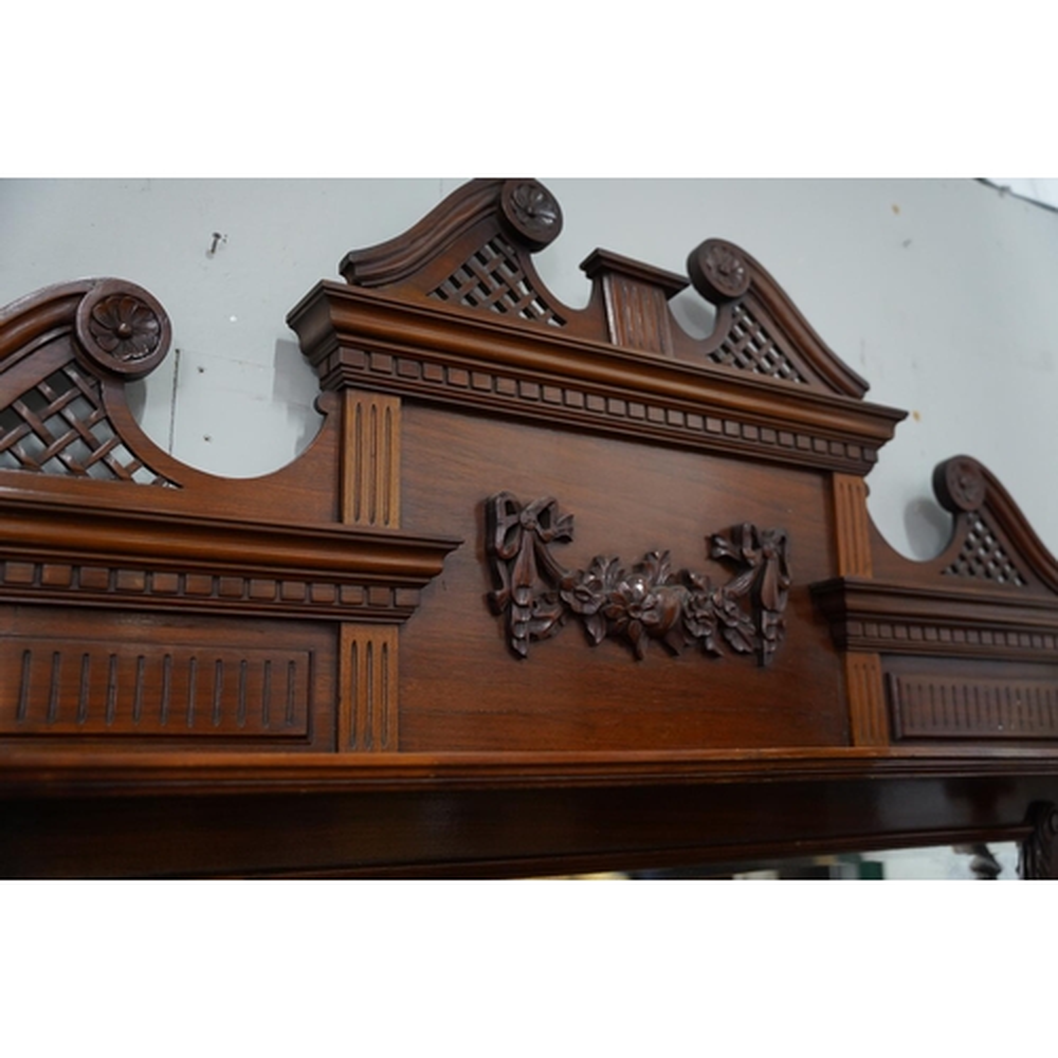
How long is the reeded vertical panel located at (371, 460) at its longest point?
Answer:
I'd put the reeded vertical panel located at (371, 460) at 0.4 ft.
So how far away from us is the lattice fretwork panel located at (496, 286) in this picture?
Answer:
5.5 ft, roughly.
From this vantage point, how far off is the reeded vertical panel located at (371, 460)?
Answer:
Depth: 5.1 ft.
